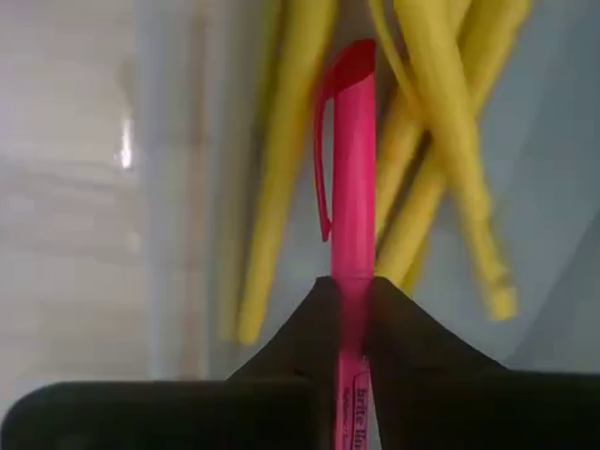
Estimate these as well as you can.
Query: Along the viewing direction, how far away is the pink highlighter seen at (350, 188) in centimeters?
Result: 10.1 centimeters.
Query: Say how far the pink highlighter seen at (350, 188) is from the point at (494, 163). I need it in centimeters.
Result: 6.0 centimeters.
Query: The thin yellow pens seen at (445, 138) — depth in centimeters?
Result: 10.7 centimeters.
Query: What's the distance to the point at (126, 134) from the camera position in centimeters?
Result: 12.8 centimeters.
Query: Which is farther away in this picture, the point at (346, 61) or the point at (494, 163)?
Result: The point at (494, 163).
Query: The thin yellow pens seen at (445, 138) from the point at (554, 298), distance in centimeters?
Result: 9.0 centimeters.
